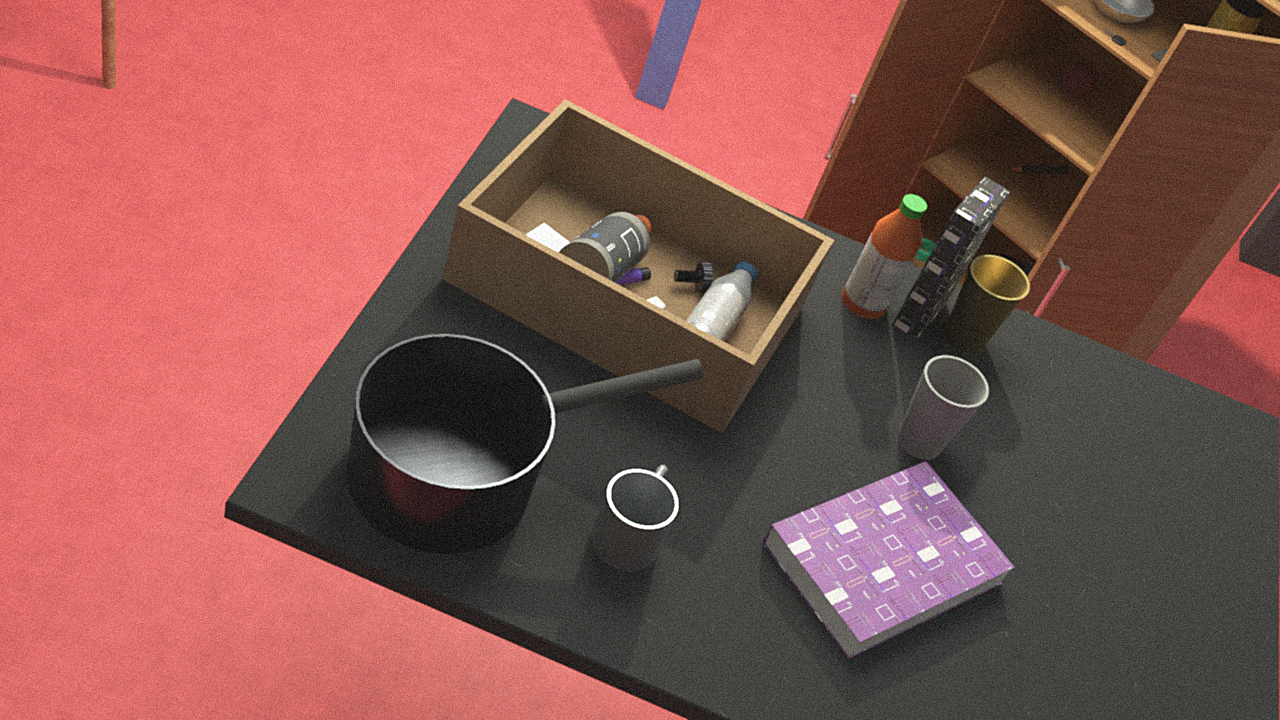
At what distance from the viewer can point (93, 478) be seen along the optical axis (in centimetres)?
252.9

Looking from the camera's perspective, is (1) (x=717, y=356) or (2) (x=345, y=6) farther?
(2) (x=345, y=6)

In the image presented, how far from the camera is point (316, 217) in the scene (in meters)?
3.086

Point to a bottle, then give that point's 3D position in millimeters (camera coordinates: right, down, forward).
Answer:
[611,245], at (-33, -134, 1718)

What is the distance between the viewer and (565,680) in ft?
8.189

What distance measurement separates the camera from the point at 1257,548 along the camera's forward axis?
5.874ft

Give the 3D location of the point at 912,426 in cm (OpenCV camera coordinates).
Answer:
(31.9, 7.8, 172.3)

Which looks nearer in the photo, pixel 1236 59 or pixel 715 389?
pixel 715 389

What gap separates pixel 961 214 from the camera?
1754 mm

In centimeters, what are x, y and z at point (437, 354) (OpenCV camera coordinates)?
(-21.3, -0.6, 155.1)

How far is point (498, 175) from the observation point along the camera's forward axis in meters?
1.716

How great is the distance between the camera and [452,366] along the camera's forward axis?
5.145 ft

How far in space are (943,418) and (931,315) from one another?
229 mm

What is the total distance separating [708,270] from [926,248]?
1.441 metres

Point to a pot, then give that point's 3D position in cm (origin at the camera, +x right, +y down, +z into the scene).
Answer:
(461, 438), at (-19.3, 8.5, 159.1)

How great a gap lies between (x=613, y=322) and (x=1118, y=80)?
1.697m

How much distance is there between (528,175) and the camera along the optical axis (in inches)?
71.94

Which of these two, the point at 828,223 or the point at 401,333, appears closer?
the point at 401,333

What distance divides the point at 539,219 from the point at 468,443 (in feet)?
1.261
